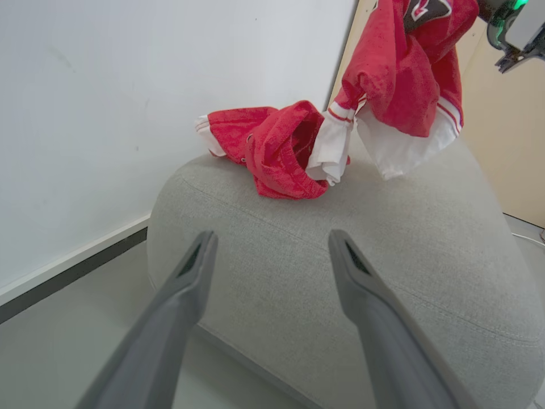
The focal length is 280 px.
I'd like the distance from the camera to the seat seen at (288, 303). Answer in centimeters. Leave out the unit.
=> 32.9
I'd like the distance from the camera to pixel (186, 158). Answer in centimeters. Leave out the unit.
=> 74.6
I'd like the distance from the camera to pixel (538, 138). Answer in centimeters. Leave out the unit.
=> 121.9
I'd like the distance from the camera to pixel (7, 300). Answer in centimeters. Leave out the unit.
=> 44.0
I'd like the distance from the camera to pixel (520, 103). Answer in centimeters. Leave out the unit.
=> 120.3
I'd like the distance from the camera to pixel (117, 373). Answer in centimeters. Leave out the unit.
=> 5.5
